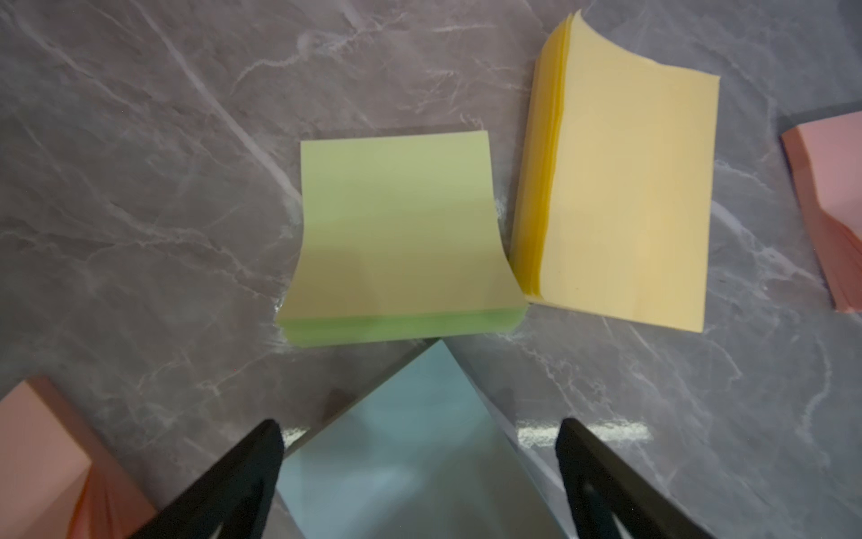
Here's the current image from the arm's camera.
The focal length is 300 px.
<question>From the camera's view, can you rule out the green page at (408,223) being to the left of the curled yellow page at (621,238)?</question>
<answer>No</answer>
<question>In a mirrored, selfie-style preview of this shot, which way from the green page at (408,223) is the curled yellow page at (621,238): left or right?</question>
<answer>Left</answer>
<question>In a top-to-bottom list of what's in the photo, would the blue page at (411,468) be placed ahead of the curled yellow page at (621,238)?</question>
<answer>No</answer>
